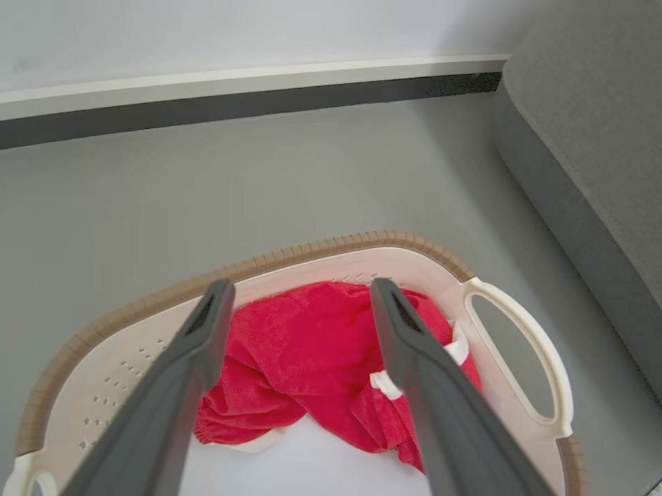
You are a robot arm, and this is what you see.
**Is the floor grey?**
Yes, it's grey.

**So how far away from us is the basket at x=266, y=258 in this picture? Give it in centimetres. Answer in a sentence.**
The camera is 22.7 centimetres from the basket at x=266, y=258.

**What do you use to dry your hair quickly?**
A hair dryer

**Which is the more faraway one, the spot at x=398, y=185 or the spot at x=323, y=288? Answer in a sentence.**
My answer is the spot at x=398, y=185.

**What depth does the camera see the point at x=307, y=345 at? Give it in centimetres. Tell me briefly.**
Close to 24.0 centimetres.

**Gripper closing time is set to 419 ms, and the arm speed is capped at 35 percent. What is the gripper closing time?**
419 ms

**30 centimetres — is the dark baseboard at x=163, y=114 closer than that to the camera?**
no

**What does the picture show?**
Two gripper fingers reach over a pale basket with a tan rim that holds red and white fabric, on a grey floor near a wall.

